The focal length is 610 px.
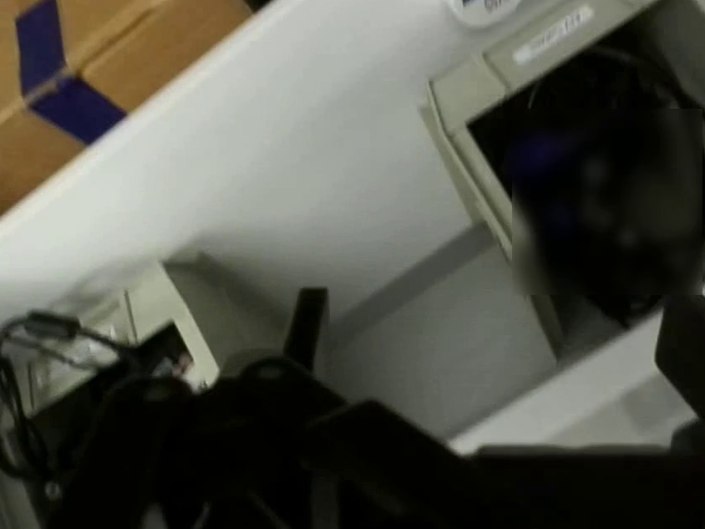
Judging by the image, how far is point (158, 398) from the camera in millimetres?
105

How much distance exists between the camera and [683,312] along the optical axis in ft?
0.477

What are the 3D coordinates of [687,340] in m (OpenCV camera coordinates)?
(0.081, 0.018, 0.143)

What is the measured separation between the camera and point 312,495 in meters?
0.097

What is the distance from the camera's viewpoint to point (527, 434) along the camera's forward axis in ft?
0.824

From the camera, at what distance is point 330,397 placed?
0.346ft

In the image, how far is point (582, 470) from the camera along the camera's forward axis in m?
0.089

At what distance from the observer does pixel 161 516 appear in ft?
0.270

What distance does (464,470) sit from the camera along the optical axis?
7.9 cm

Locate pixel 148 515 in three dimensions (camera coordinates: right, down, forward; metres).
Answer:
(-0.026, 0.033, 0.081)

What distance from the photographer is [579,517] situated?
0.261 feet
